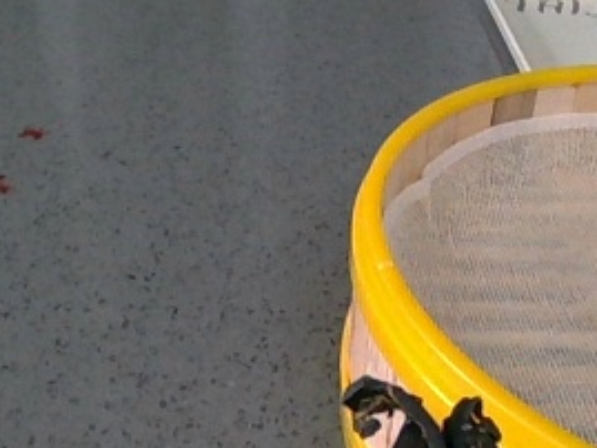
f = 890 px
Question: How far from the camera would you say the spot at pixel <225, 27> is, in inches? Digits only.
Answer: 21.1

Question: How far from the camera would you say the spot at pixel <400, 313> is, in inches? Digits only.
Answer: 7.7

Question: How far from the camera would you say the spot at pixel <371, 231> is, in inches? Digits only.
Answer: 8.8

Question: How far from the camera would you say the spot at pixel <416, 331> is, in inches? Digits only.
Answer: 7.4

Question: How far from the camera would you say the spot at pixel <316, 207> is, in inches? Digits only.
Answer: 14.1

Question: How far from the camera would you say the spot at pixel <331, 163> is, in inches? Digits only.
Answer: 15.4

